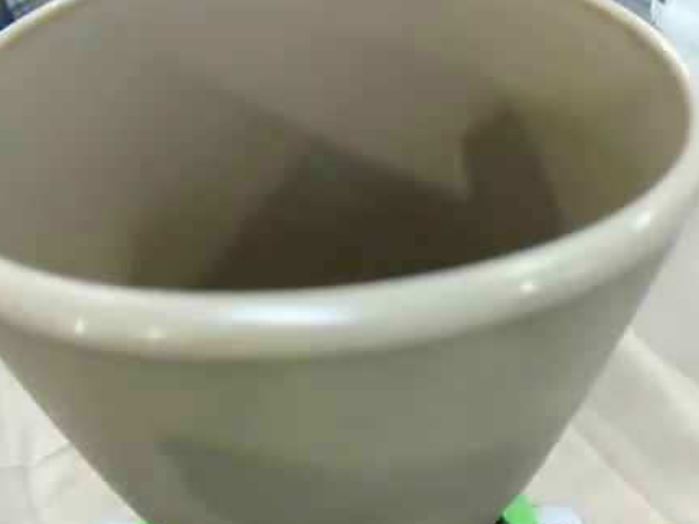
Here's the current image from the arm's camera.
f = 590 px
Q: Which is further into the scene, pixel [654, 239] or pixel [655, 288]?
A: Pixel [655, 288].
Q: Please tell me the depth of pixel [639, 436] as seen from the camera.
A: 208 mm.
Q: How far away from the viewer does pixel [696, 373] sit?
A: 235 mm.
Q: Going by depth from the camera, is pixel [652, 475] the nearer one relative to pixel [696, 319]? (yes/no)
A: Yes.
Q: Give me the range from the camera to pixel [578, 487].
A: 206 mm.
